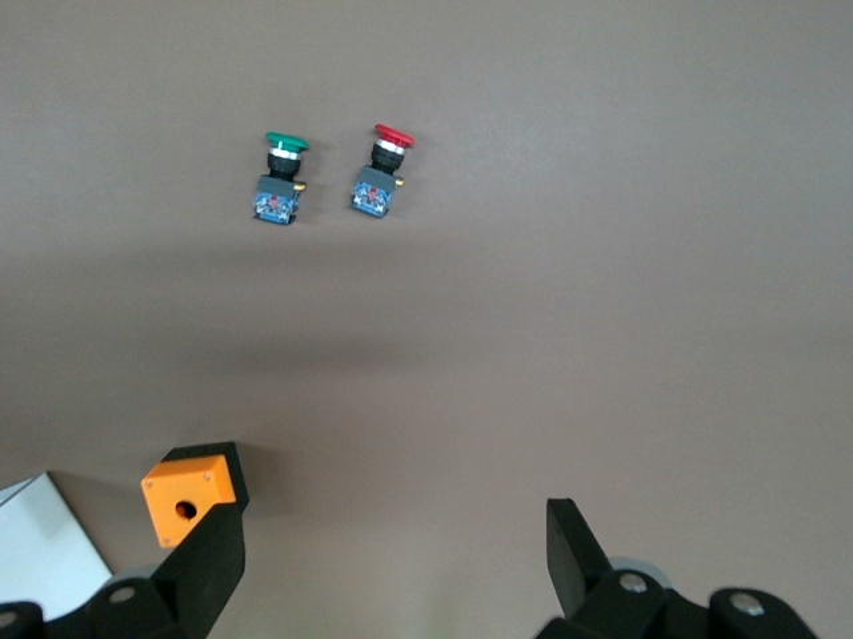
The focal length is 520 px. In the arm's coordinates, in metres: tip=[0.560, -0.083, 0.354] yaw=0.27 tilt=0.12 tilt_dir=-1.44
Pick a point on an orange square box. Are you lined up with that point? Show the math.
Orange square box: pixel (181, 489)
Going straight down, the gripper lands at: (420, 296)
Gap right in the image ≈ -0.236 m
Gap up in the image ≈ -0.177 m
Image right, in the arm's axes = (cos(yaw), sin(yaw)) = (cos(0.27), sin(0.27)) = (0.964, 0.267)
Image up, in the arm's axes = (-sin(yaw), cos(yaw)) = (-0.267, 0.964)
Move = gap right · image right + gap up · image up = -0.236 · (0.964, 0.267) + (-0.177) · (-0.267, 0.964) = (-0.180, -0.234) m
Target = tip + move = (0.560, -0.083) + (-0.180, -0.234) = (0.380, -0.317) m
Length of the move = √((-0.180)² + (-0.234)²) = 0.295 m
Lined up (within 0.02 m)? 0.295 ≥ 0.02, so no
